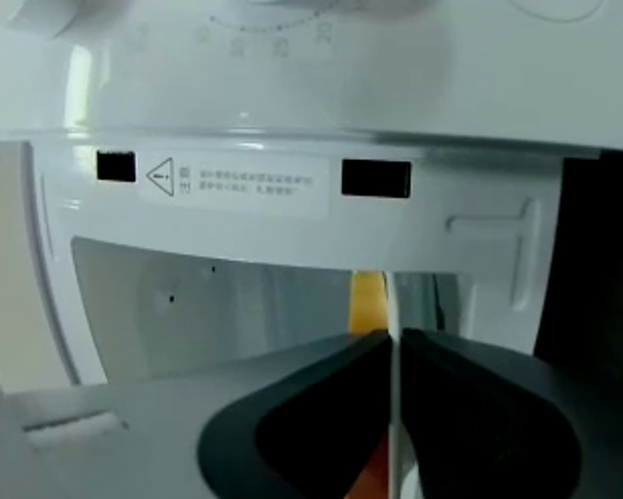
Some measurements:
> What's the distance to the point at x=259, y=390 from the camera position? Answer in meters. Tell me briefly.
Close to 0.076 metres.
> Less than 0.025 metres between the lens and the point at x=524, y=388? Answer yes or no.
no
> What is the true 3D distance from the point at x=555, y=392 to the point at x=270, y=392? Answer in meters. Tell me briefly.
Approximately 0.067 metres.
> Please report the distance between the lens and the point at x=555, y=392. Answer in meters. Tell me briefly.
It's about 0.056 metres away.
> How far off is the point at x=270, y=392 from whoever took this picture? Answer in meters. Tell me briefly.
That's 0.075 metres.
